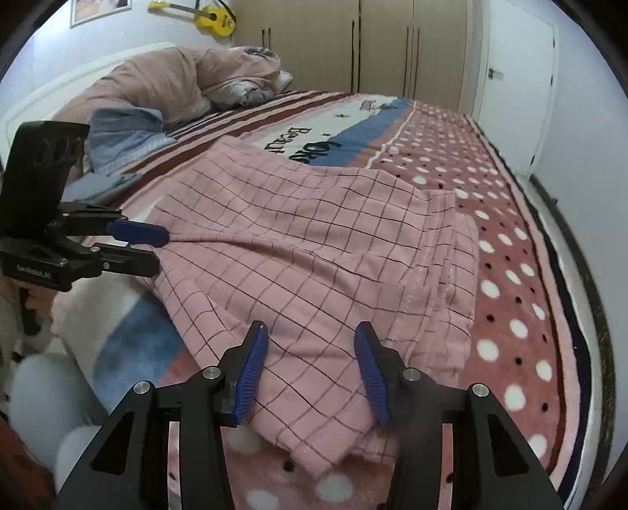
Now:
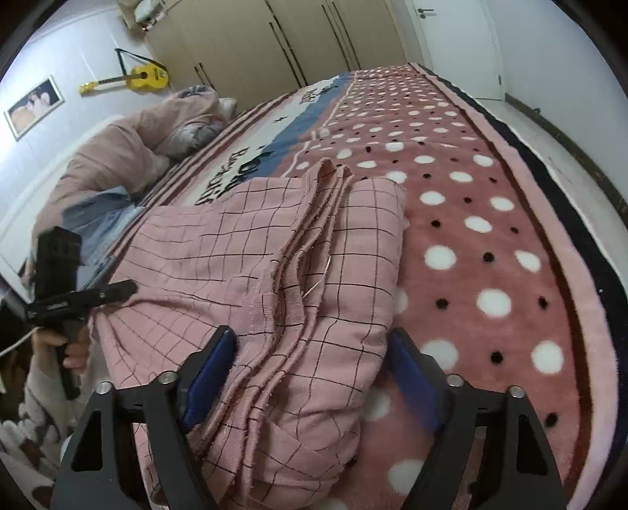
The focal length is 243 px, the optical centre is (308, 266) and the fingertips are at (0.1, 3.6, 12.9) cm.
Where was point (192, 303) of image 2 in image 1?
[311, 260]
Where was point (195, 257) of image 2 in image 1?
[306, 217]
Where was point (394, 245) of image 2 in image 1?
[477, 269]
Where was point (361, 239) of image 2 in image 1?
[464, 259]
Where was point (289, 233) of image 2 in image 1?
[422, 237]
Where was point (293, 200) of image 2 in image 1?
[418, 209]
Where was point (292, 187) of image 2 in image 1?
[417, 196]
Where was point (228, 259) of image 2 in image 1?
[355, 234]
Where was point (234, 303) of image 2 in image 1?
[367, 276]
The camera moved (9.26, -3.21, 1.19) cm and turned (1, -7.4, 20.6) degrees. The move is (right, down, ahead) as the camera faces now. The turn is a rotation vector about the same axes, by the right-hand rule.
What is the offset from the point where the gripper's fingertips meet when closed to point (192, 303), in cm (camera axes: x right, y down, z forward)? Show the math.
Same point in image 1: (311, 260)
Lens distortion: too large to triangulate
Depth ≈ 15.1 cm
Right of the camera ≈ -7.9 cm
Down from the camera ≈ 2.5 cm
Offset = (right, down, depth) − fingertips = (-7.9, 2.5, 15.1) − (0.1, 3.6, 12.9) = (-8.0, -1.1, 2.2) cm
Would closing now pinch that exact spot? no
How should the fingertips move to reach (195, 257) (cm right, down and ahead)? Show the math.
Same point in image 1: (306, 217)
Lens distortion: small
With the camera's turn undone = (306, 217) rotated by (-1, 7.4, -20.6) degrees = (320, 219)
Shift in x = 320 − 195 = 125 px
Pixels from centre = 320 − 308 = 12 px
Depth = (focal length × move right − pixels from centre × move ahead) / shift = (243 × 9.26 − 12 × 1.19) / 125 = (2250.18 − 14.28) / 125 = 2235.9 / 125 = 17.9 cm
Right of the camera ≈ -9.0 cm
Down from the camera ≈ -0.7 cm
Offset = (right, down, depth) − fingertips = (-9.0, -0.7, 17.9) − (0.1, 3.6, 12.9) = (-9.1, -4.3, 5.0) cm
Would closing now pinch that exact spot? no
